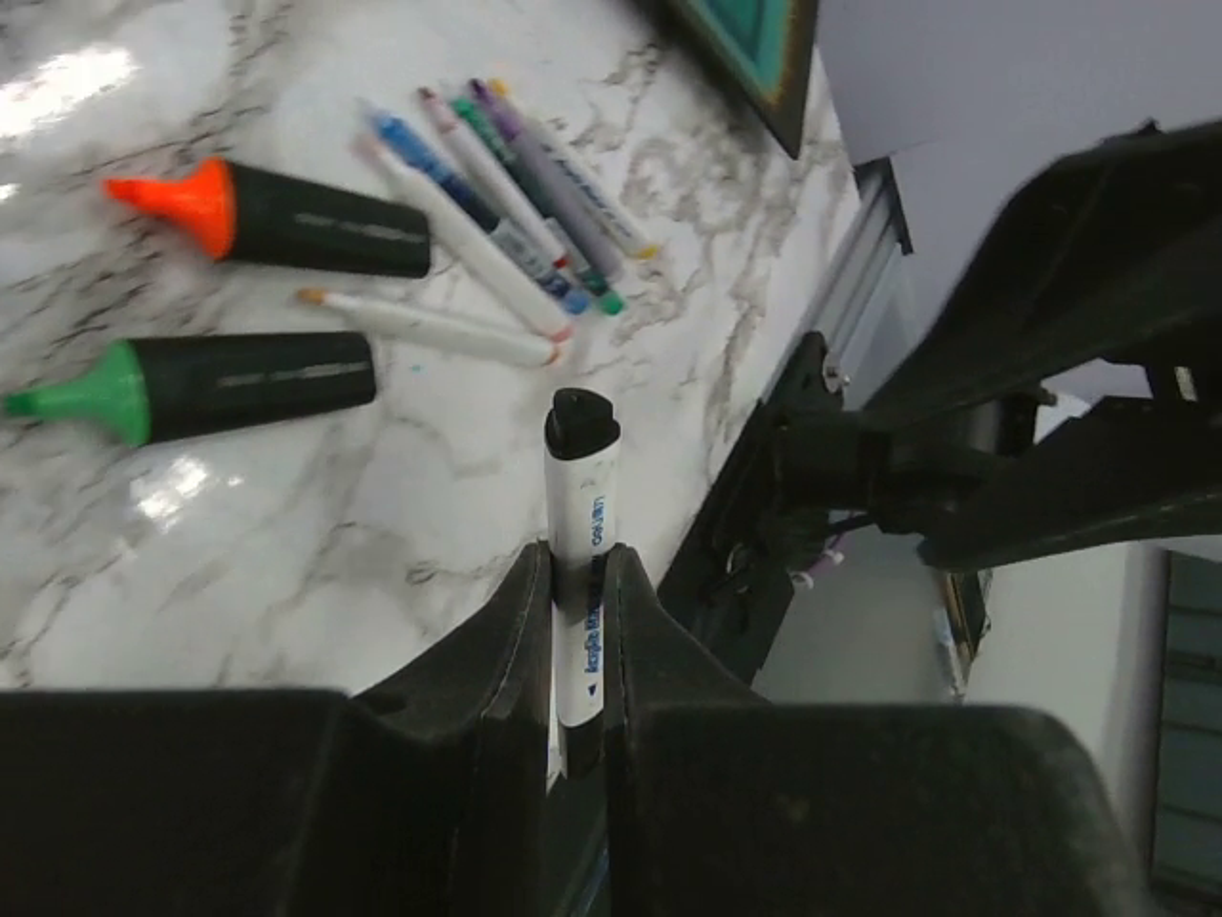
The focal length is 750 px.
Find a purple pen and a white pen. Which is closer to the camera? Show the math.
Purple pen: at (575, 220), depth ≈ 32.1 cm
White pen: at (455, 230), depth ≈ 27.1 cm
Compare the depths: 27.1 < 32.1
Closer to the camera: white pen
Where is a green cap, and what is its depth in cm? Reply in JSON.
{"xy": [107, 396], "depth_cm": 18.1}
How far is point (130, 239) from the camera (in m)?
0.197
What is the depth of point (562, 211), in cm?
31.5
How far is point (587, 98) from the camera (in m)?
0.338
